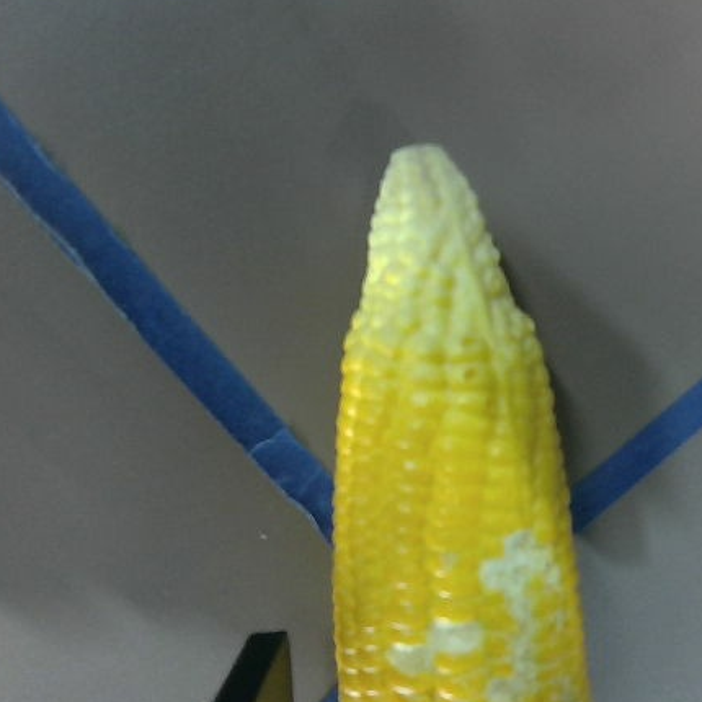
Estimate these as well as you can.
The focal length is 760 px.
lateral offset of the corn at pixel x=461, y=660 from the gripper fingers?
Left by 1.1 centimeters.
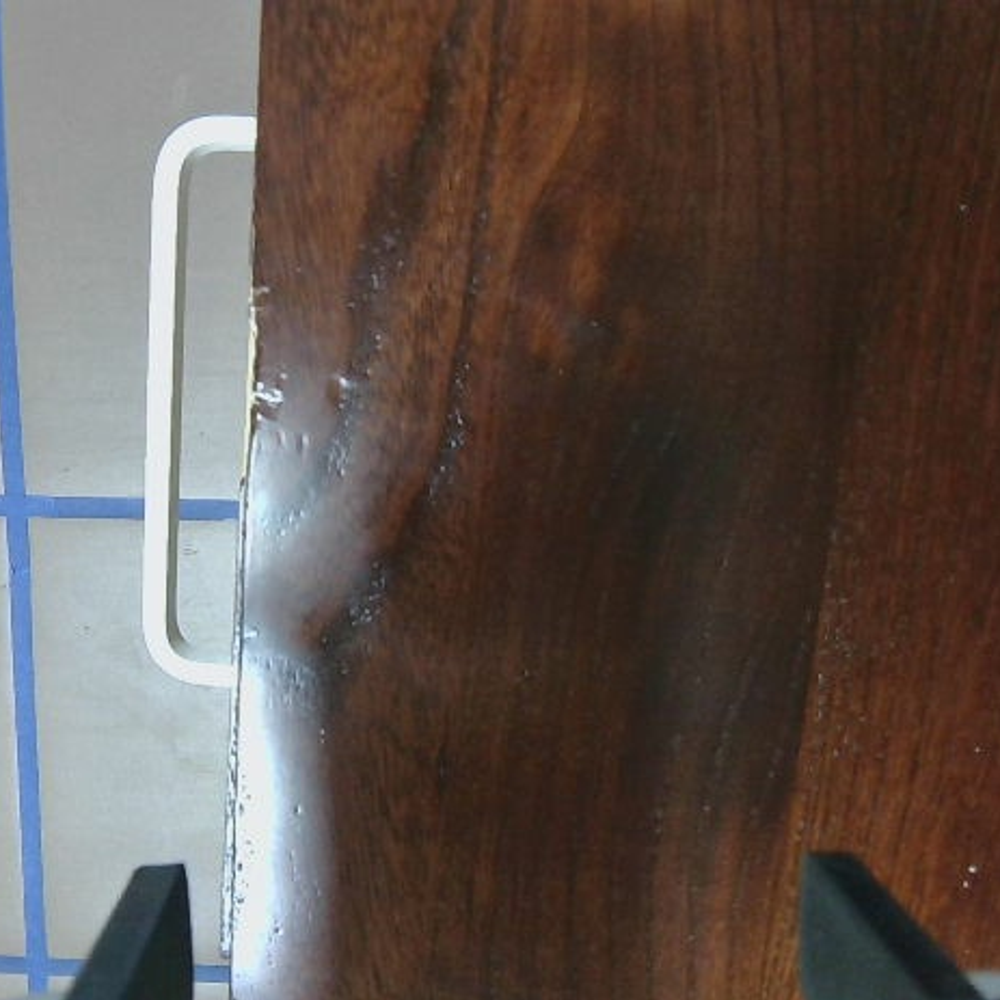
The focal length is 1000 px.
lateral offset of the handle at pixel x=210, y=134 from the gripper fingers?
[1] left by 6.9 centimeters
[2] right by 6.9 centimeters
[1]
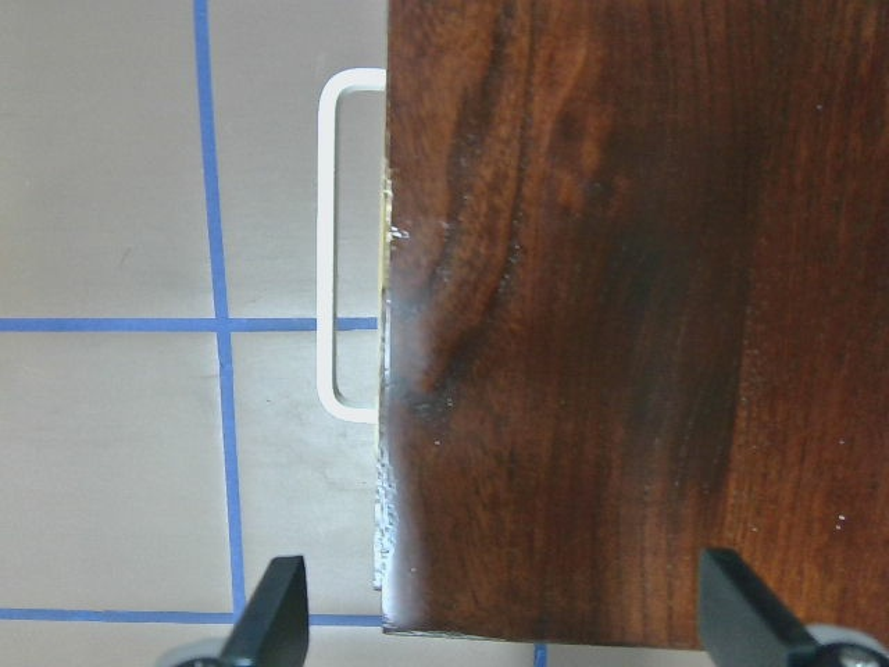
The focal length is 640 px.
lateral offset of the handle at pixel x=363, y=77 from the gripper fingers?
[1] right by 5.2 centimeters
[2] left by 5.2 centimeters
[2]
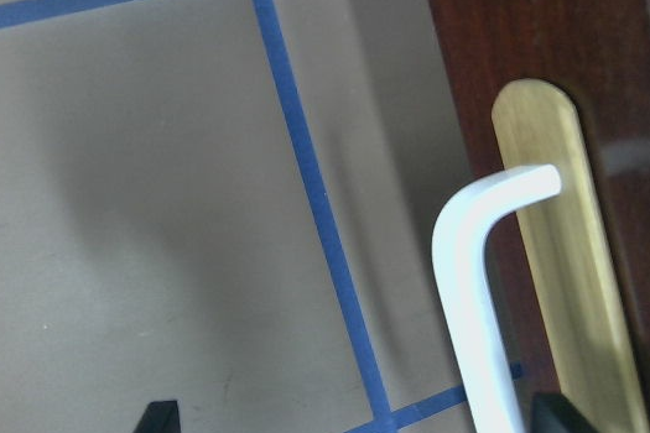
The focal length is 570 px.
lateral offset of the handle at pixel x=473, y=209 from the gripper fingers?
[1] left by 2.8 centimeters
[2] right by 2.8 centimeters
[2]
